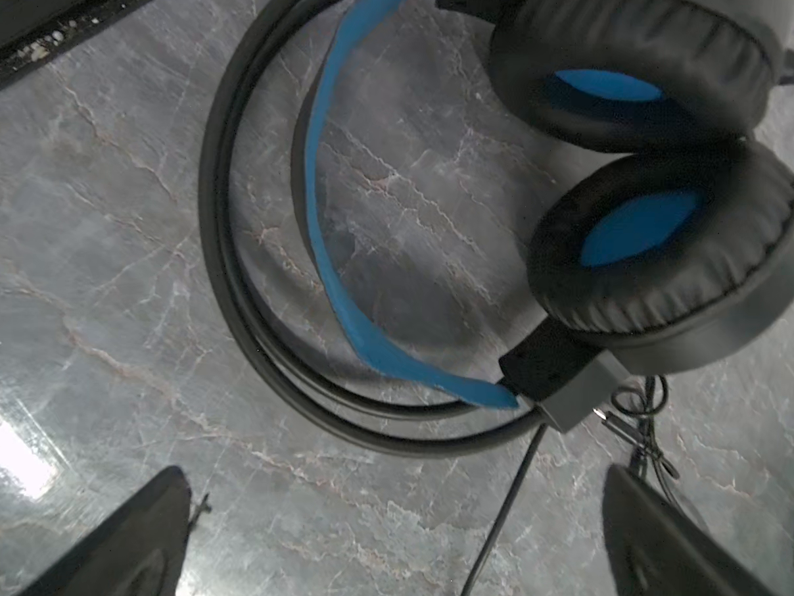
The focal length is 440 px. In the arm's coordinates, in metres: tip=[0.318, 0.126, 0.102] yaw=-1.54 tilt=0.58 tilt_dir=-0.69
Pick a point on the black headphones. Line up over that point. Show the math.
Black headphones: pixel (641, 12)
Spot straight below the gripper: (304, 361)
Error right in the image ≈ 0.090 m
Error up in the image ≈ 0.114 m
Image right, in the arm's axes = (cos(yaw), sin(yaw)) = (cos(-1.54), sin(-1.54)) = (0.031, -1.000)
Image up, in the arm's axes = (-sin(yaw), cos(yaw)) = (1.000, 0.031)
Move = error right × image right + error up × image up = 0.090 × (0.031, -1.000) + 0.114 × (1.000, 0.031) = (0.117, -0.086) m
Target = tip + move = (0.318, 0.126) + (0.117, -0.086) = (0.435, 0.040) m
Length of the move = √(0.117² + (-0.086)²) = 0.145 m
Lined up already (within 0.02 m)? 0.145 ≥ 0.02, so no
